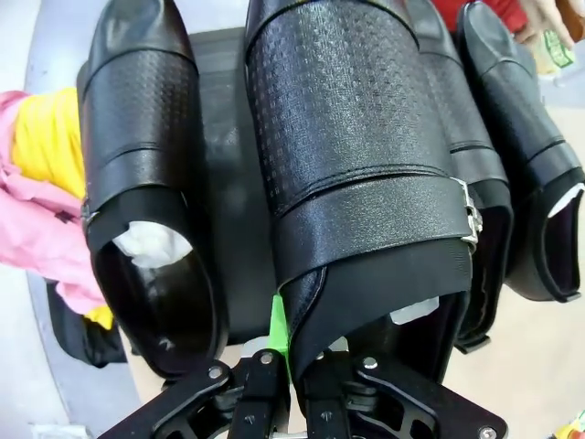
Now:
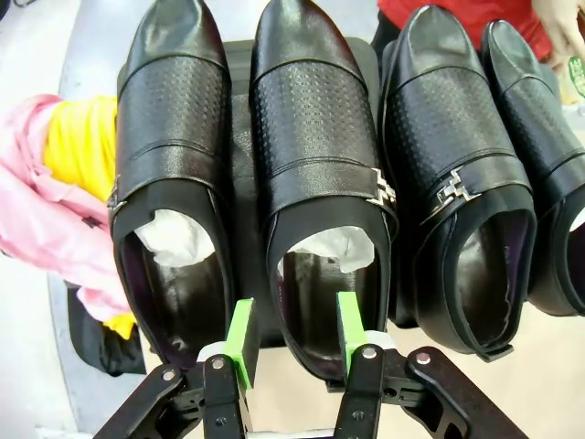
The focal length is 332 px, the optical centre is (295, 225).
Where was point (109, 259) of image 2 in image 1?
[84, 254]
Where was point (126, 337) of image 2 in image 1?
[108, 327]
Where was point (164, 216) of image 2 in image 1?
[134, 225]
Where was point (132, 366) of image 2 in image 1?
[116, 355]
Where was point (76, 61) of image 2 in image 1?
[41, 50]
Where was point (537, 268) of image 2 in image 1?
[514, 253]
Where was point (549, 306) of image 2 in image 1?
[526, 290]
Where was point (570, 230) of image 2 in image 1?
[547, 216]
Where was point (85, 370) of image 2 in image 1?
[71, 363]
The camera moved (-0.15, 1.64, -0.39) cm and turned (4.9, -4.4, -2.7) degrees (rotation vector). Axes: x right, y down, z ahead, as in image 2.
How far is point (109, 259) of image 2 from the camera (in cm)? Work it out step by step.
Same point in image 1: (84, 254)
Lens distortion: too large to triangulate
Estimated depth ≈ 60.0 cm
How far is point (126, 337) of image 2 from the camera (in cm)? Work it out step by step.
Same point in image 1: (108, 327)
Lens distortion: too large to triangulate
Estimated depth ≈ 73.3 cm
